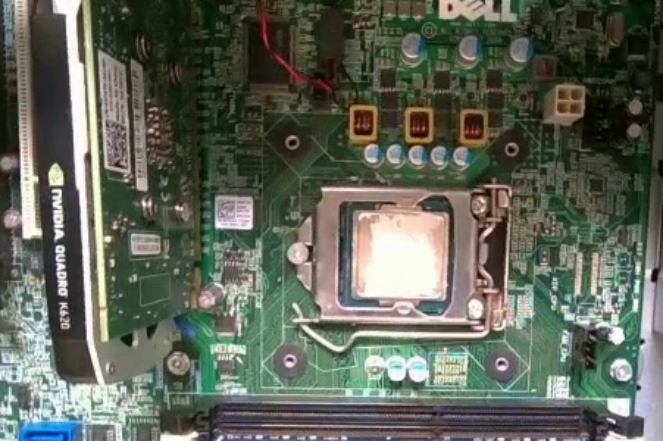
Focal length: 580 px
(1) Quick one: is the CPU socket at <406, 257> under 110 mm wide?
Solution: yes
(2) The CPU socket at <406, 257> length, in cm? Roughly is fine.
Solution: approx. 7 cm
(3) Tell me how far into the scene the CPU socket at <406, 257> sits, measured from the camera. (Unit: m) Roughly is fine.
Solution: approx. 0.20 m
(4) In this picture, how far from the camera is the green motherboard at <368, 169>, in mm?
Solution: approx. 199 mm
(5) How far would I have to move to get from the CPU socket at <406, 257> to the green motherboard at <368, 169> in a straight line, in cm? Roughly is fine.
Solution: approx. 3 cm
